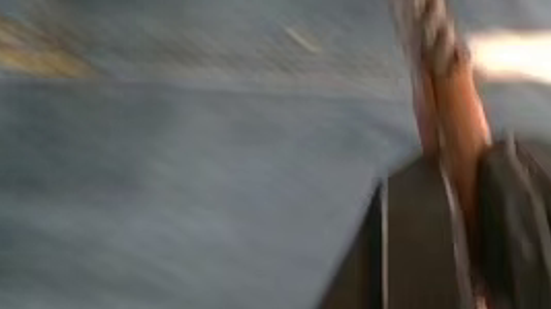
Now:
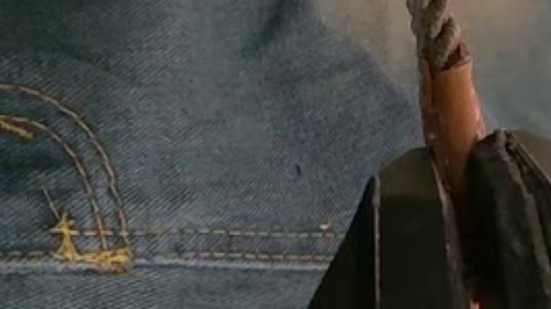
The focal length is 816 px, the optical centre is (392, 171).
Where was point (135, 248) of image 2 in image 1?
[78, 54]
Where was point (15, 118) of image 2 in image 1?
out of view
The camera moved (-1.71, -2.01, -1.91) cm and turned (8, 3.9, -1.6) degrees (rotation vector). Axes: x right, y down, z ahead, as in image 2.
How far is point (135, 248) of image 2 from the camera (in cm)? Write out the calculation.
In image 1: (78, 54)
Lens distortion: small
Corrected for the turn = (78, 54) rotated by (-8, -3.9, 1.6) degrees = (18, 157)
Disparity in x = 18 − 135 = -117 px
Pixels from centre = 18 − 392 = -374 px
Depth = (focal length × move right − pixels from centre × move ahead) / disparity = (816 × (-1.71) − (-374) × (-1.91)) / (-117) = (-1395.36 − 714.34) / (-117) = -2109.7 / (-117) = 18.0 cm
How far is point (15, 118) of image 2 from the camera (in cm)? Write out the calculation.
In image 1: out of view, so can't triangulate
Estimated depth ≈ 16.4 cm
